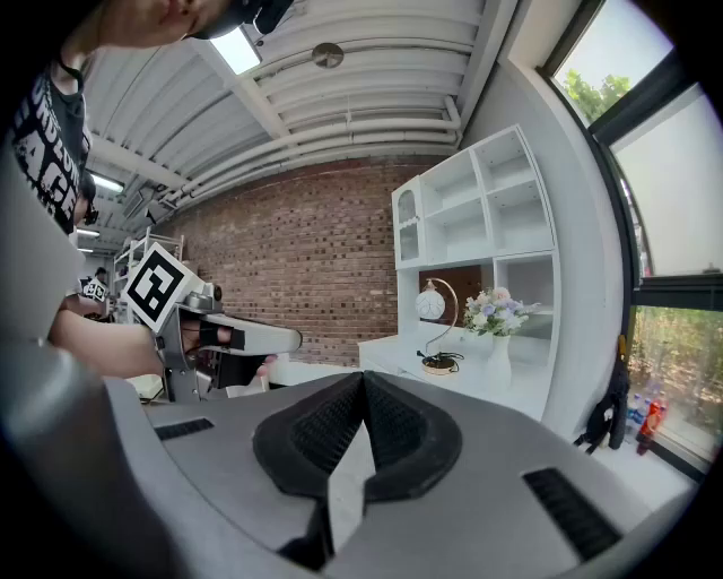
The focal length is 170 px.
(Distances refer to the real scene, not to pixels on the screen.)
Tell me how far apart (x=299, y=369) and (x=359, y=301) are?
1.004 metres

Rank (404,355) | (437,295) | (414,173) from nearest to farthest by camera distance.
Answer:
(437,295)
(404,355)
(414,173)

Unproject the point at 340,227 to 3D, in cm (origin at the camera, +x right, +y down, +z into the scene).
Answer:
(-22.7, -59.8, 162.9)

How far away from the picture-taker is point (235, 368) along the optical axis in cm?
15.7

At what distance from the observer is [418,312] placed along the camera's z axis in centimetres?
73.8

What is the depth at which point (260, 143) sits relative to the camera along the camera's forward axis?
1.262 metres

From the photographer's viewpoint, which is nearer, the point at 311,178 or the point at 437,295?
the point at 437,295

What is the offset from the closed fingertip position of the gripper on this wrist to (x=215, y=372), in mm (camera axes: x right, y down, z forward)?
(-154, 38, 32)

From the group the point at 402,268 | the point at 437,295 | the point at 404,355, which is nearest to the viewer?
the point at 437,295

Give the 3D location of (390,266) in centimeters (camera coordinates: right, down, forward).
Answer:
(25.0, -20.3, 156.5)

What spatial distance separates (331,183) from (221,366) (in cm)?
193.8

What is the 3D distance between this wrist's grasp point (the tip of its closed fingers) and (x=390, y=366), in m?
0.825

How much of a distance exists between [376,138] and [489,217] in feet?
4.371

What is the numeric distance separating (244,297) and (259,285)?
281mm

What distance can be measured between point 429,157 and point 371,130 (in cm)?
70.6

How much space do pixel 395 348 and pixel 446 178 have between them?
1227 mm

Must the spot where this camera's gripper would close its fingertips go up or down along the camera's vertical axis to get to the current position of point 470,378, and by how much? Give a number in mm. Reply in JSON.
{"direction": "down", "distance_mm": 309}

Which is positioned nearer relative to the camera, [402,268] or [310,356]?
[402,268]

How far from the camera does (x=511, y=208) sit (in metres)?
0.762

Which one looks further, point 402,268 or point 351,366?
point 351,366

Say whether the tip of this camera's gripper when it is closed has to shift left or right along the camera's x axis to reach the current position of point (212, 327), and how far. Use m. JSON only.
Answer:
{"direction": "left", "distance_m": 0.137}

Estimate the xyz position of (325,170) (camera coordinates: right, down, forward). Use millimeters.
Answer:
(-419, -1317, 1661)

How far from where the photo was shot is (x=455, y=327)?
1103 millimetres

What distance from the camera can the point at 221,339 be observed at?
0.436 ft

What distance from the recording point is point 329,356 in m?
1.648

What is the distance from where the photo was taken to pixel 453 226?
43.91 inches

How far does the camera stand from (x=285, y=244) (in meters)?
1.708
